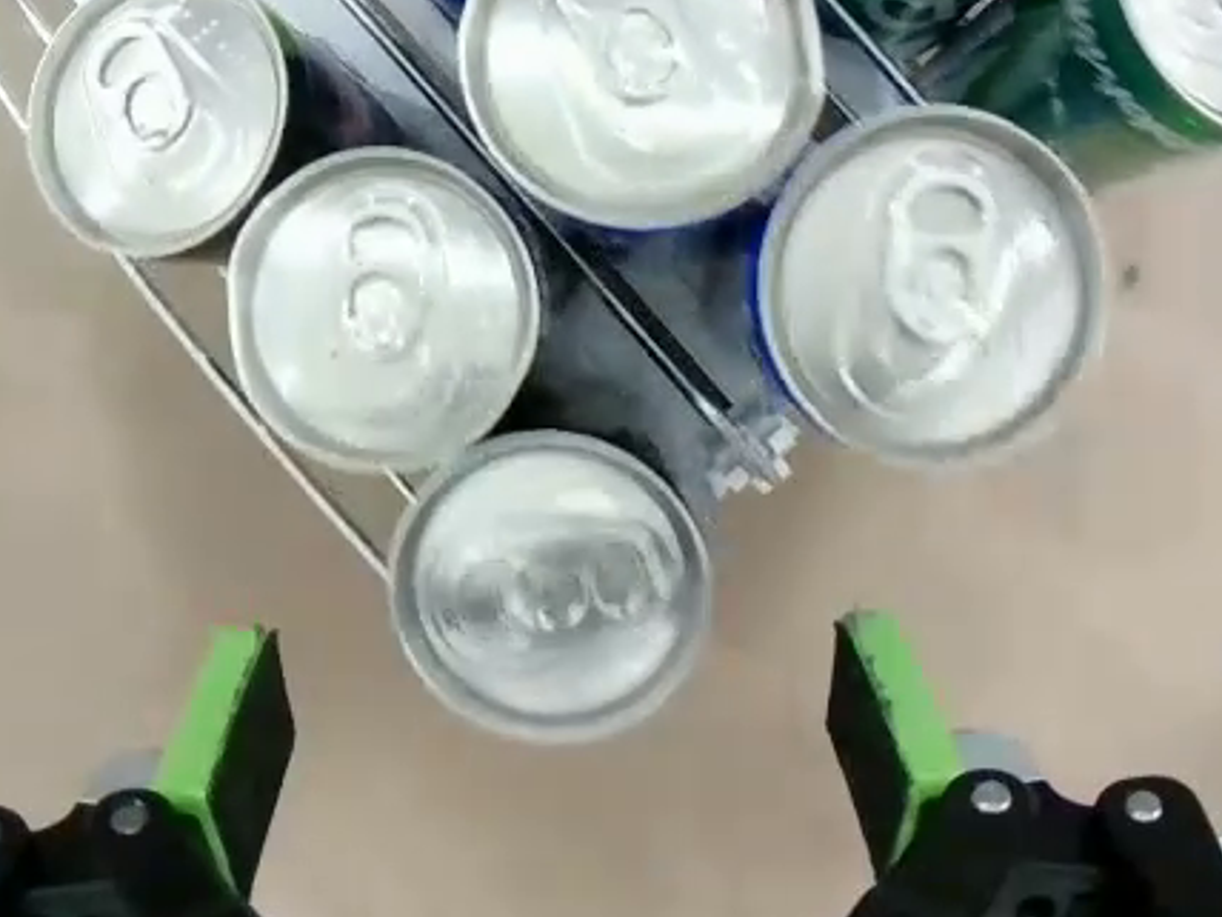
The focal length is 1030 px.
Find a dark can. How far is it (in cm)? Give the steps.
Pixel: (552, 584)
Edge pixels: (454, 462), (647, 714)
Apparent size = √((647 − 454)² + (714 − 462)²) = 317 px
Physical size ≈ 5.2 cm
Distance from the camera = focal length × physical size ÷ apparent size = 1030 × 5.2 ÷ 317 = 16.9 cm
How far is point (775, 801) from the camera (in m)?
0.284
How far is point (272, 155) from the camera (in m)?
0.165
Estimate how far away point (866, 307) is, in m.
0.139
